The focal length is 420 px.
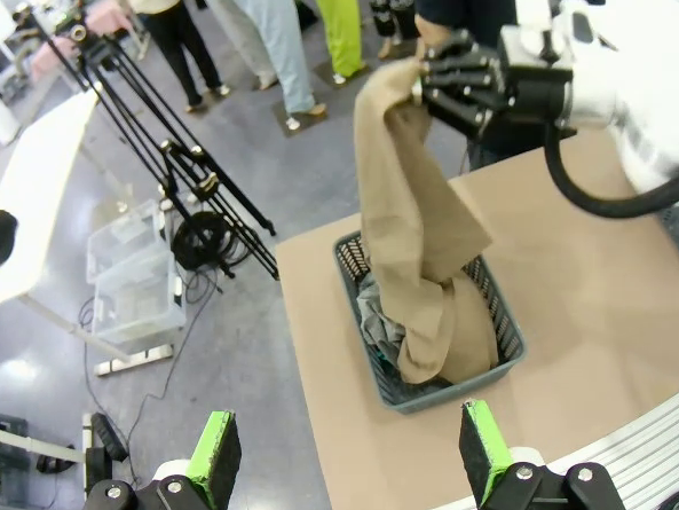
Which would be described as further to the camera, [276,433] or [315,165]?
[315,165]

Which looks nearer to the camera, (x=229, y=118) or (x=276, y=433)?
(x=276, y=433)

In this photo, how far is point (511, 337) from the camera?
0.56m

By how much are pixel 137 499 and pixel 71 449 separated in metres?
1.98

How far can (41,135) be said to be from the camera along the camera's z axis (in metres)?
1.47

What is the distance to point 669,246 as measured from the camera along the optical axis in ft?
2.15

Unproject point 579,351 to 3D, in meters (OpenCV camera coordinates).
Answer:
(0.414, 0.163, 0.622)

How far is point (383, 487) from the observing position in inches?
23.20

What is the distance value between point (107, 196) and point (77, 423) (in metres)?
1.45

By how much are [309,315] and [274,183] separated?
1.36 meters

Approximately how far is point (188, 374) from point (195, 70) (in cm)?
227.3

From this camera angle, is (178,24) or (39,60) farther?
(39,60)

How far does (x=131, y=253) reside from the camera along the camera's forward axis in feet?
6.30

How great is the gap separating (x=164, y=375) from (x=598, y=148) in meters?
1.82

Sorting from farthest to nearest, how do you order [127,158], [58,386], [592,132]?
[127,158] → [58,386] → [592,132]

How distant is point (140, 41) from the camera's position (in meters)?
3.35

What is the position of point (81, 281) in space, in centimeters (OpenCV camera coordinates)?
(-151.3, 15.1, 212.3)

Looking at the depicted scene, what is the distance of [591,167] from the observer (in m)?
0.78

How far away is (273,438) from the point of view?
1467 mm

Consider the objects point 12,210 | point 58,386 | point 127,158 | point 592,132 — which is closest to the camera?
point 592,132

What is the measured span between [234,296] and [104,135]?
203.3cm

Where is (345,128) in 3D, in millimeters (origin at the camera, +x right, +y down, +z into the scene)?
(32, -651, 2088)

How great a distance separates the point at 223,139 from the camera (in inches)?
89.56
